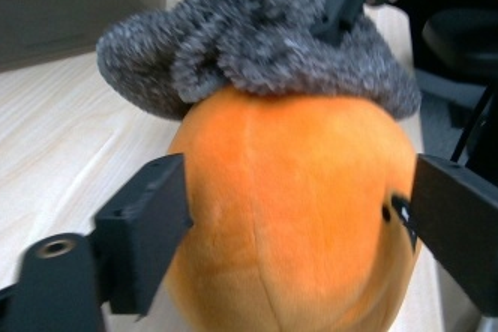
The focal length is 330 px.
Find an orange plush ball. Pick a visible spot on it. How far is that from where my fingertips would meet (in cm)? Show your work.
Where the fingertips would meet: pixel (299, 170), depth: about 11.2 cm
Orange plush ball: pixel (294, 260), depth: about 10.5 cm
Ahead = object depth - fingertip depth = 10.5 - 11.2 = -0.7 cm
Right of the fingertips: about -0.2 cm
Down from the fingertips: about 2.9 cm
Distance = sqrt(ahead^2 + right^2 + down^2) = sqrt((-0.7)^2 + (-0.2)^2 + 2.9^2) = 3.0 cm
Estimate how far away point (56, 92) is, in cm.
24.5
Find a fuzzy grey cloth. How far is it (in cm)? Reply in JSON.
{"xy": [279, 63], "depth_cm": 11.0}
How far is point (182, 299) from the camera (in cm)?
9.7
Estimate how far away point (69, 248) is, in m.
0.058
